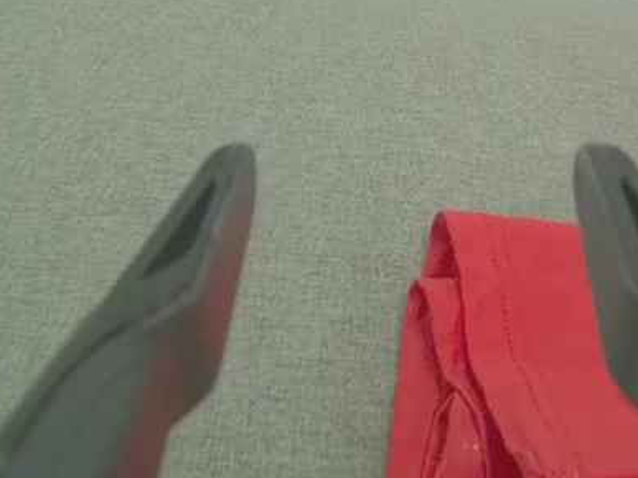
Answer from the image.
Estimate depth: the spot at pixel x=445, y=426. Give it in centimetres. About 19.9 cm.
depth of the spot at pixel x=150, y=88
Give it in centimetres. About 30.4 cm.
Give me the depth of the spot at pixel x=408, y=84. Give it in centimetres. About 31.7 cm.
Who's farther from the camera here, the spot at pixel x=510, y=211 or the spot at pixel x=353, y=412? The spot at pixel x=510, y=211.
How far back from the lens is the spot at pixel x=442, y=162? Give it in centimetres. About 28.0 cm.
